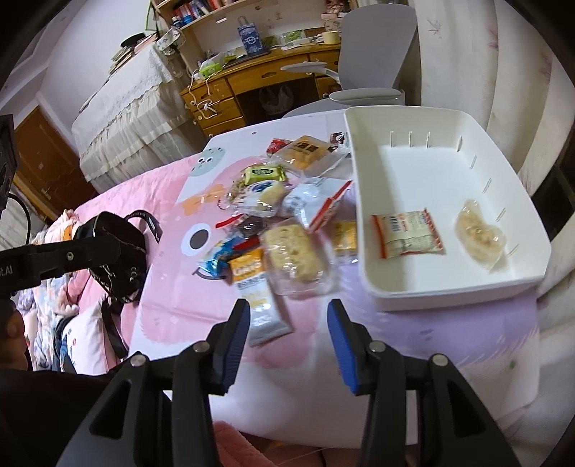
Which sits closer to the camera, the spot at (x=187, y=232) or the pink table mat at (x=187, y=309), in this frame? Use a full sentence.
=> Between the pink table mat at (x=187, y=309) and the spot at (x=187, y=232), the nearer to the camera turns out to be the pink table mat at (x=187, y=309).
Say the depth of the spot at (x=454, y=173). [centimetres] Use a full sentence.
=> Along the camera's viewing axis, the spot at (x=454, y=173) is 28.9 cm out.
Tell me if the spot at (x=217, y=186) is farther away than the spot at (x=317, y=424). Yes or no?
=> Yes.
The spot at (x=266, y=370) — depth in centimetres? Use a full sentence.
=> Measured from the camera, the spot at (x=266, y=370) is 23.3 cm away.
